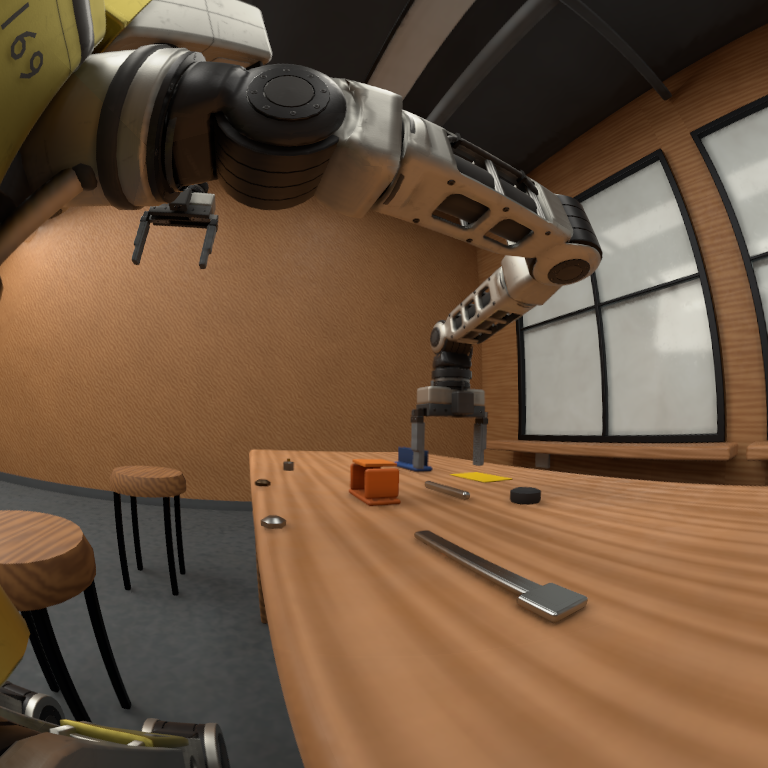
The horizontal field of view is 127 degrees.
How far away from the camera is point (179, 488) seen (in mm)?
1287

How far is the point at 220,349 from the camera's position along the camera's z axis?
285.6 cm

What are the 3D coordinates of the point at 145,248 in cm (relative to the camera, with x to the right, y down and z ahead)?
(-229.7, -130.5, 261.4)

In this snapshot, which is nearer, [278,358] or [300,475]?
[300,475]

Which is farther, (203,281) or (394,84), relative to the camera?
(203,281)

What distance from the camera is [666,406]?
1.841m

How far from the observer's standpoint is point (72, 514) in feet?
5.638

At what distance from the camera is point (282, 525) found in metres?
0.335

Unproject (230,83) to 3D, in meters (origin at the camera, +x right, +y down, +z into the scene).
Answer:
(-0.092, -0.181, 0.138)

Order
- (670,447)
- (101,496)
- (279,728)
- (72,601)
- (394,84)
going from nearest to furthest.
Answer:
(279,728), (72,601), (670,447), (394,84), (101,496)

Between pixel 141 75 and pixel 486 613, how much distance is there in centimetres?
37.9

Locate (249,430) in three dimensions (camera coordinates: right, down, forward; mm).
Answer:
(-1189, 411, 2893)

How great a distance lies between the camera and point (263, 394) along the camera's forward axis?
2973mm

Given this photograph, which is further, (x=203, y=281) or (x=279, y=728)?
(x=203, y=281)

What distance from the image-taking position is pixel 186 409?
8.824ft

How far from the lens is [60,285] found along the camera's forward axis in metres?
2.227

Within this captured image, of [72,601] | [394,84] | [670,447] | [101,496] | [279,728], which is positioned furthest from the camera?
[101,496]

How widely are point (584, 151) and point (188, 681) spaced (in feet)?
14.358

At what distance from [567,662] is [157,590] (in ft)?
5.704

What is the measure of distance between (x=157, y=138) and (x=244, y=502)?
3118mm

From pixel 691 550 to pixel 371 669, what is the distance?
0.286m

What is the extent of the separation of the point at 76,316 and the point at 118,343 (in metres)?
0.580

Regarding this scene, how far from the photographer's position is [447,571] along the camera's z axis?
239 millimetres
